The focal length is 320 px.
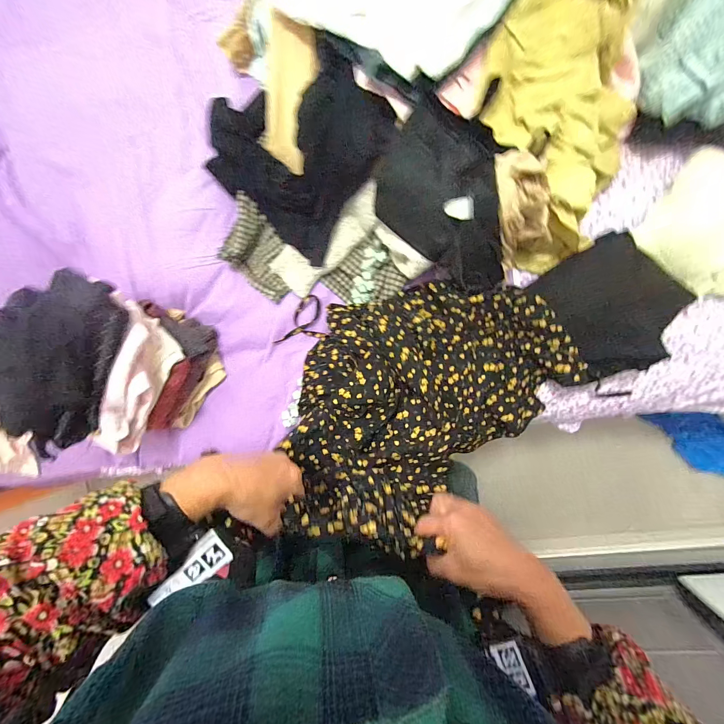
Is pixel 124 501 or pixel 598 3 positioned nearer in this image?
pixel 124 501

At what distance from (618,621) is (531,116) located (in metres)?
1.24

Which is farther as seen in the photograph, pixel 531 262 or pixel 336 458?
pixel 531 262

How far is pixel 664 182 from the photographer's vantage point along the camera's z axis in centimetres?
49.1

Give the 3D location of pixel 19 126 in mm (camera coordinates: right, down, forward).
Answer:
(-725, -499, 673)

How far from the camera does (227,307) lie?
2.114 feet

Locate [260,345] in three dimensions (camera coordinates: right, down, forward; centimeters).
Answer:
(-20.4, -3.4, 64.1)

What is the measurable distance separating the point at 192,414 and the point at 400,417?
0.44 metres

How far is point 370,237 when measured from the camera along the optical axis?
1.852 ft

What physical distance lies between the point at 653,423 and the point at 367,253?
1.01 m

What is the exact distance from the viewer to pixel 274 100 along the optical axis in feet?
1.72

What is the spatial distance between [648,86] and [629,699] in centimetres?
69.0

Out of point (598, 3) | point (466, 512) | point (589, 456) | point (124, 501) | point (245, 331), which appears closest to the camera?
point (124, 501)

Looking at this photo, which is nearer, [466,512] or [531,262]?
[466,512]

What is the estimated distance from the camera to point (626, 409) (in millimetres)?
565

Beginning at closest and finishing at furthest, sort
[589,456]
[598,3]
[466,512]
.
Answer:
1. [466,512]
2. [598,3]
3. [589,456]

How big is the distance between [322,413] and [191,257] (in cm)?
43.6

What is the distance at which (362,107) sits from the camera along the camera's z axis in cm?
43.9

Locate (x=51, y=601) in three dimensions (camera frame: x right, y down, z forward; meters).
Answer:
(-0.190, 0.147, 0.195)

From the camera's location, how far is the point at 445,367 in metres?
0.56

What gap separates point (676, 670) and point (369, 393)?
1006 mm

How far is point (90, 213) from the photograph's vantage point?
658mm

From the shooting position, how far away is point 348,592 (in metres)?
0.18
